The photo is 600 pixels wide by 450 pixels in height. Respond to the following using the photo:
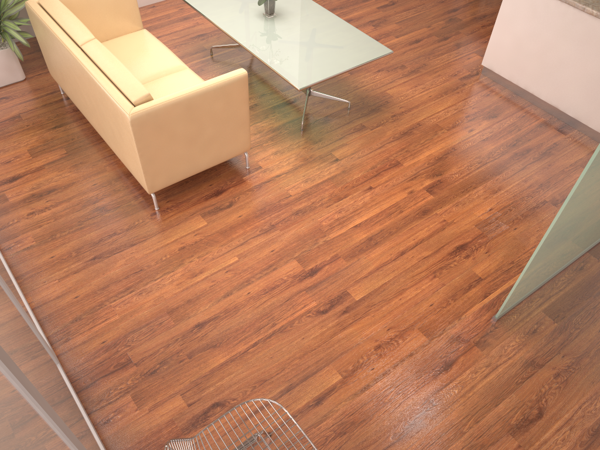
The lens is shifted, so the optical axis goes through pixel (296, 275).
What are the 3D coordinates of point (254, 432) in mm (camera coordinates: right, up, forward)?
(-220, -830, 2727)

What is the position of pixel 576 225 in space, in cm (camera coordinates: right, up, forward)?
(156, 27, 287)

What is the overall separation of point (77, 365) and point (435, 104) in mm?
3639

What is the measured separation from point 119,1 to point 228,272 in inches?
103

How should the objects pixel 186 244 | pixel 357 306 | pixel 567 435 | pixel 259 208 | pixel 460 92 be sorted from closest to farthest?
pixel 567 435 < pixel 357 306 < pixel 186 244 < pixel 259 208 < pixel 460 92

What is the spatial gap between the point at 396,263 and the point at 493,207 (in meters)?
0.96

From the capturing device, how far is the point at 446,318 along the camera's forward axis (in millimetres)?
3211

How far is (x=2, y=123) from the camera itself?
14.0ft

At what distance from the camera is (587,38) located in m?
4.02

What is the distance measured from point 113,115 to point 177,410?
191 cm

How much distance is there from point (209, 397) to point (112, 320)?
804 mm

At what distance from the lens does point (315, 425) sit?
9.07 ft

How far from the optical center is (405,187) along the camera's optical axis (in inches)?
155

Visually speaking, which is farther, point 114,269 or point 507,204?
point 507,204

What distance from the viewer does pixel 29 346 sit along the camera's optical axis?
6.24 ft

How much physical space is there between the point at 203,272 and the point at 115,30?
2.45 m

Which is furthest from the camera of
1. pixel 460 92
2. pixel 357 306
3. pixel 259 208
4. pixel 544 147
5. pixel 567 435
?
pixel 460 92

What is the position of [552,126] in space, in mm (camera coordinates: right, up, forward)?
(2216, 1289, 4474)

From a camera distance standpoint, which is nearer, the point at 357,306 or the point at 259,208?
the point at 357,306

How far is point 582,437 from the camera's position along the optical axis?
9.07ft

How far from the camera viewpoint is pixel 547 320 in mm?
3223

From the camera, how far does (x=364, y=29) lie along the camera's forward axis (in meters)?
5.43

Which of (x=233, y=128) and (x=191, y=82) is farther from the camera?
(x=191, y=82)
